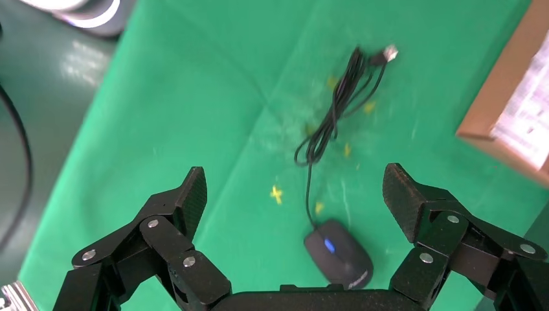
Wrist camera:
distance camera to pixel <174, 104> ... 29 centimeters
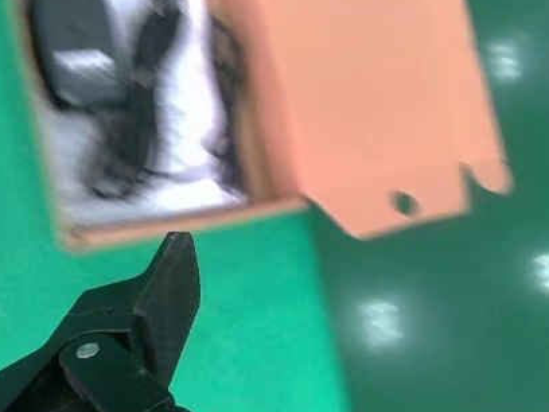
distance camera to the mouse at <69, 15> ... 44 centimeters
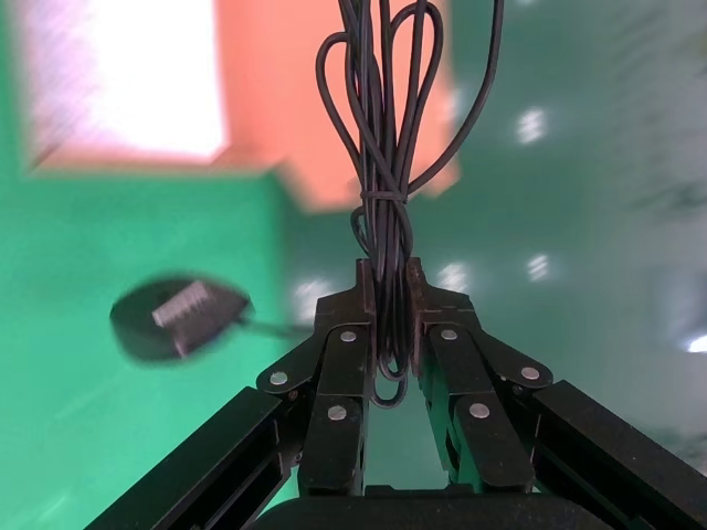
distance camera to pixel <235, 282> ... 47 centimeters
